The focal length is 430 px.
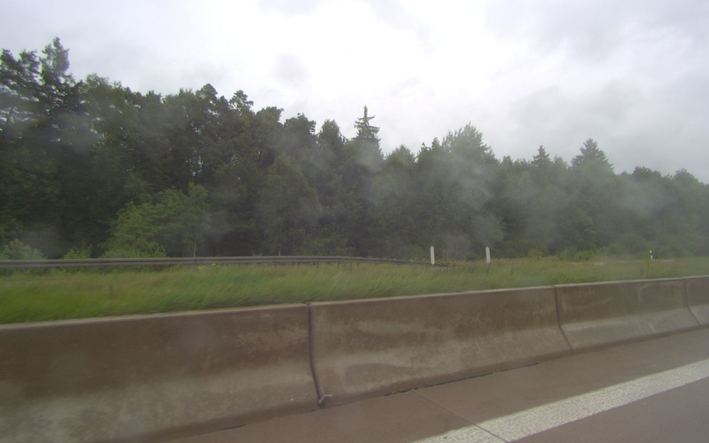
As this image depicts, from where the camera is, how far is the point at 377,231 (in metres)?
53.1

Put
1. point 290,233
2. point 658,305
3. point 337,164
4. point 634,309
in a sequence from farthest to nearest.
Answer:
point 337,164, point 290,233, point 658,305, point 634,309

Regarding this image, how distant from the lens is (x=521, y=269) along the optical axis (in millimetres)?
6172

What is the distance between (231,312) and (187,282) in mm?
932

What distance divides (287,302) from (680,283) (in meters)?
7.12

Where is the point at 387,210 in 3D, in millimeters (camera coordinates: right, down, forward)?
(4127, -1337, 54800)

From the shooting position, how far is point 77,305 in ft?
10.6

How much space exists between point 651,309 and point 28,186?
1872 inches

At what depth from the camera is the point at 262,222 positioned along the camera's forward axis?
4977cm

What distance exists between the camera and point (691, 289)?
7.65 metres

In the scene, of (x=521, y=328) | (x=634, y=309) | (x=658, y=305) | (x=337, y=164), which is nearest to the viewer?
(x=521, y=328)

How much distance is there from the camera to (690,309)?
24.2 ft

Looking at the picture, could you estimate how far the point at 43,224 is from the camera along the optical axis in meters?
40.3

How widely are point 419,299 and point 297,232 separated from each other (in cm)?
4581

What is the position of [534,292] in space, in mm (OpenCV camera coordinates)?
(2226, 847, 5387)

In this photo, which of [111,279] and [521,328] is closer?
[111,279]

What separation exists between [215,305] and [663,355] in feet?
17.6

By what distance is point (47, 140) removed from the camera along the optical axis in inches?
1664

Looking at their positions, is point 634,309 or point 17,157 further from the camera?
point 17,157

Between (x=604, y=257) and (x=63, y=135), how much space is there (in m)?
49.8

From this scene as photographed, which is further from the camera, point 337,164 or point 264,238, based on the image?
point 337,164

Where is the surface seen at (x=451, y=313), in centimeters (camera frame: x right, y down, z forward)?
(103, 96, 463)

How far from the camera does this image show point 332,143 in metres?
57.9
